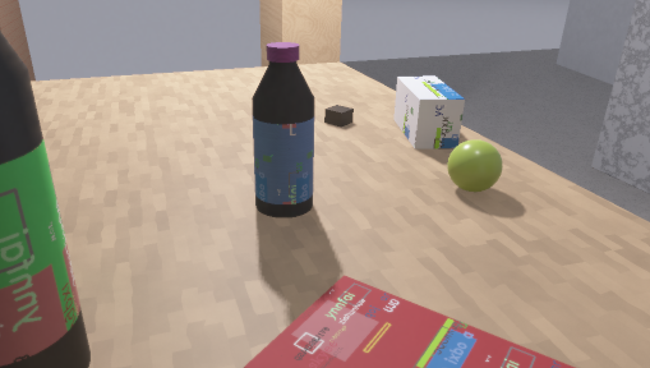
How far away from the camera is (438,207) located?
53.0 cm

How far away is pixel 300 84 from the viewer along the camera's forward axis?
0.460m

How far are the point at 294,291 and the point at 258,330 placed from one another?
50 millimetres

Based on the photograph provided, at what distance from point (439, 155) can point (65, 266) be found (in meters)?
0.494

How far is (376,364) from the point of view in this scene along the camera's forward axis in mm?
303

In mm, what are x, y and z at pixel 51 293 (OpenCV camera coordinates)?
(-150, 60, 268)

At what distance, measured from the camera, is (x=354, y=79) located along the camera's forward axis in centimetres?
104.3

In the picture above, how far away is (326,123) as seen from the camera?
30.61 inches

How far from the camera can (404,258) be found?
440 millimetres

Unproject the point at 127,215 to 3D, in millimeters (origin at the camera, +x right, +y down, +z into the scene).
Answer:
(-199, 31, 495)

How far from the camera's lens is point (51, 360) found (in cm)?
27.7

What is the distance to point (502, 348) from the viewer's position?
321 mm
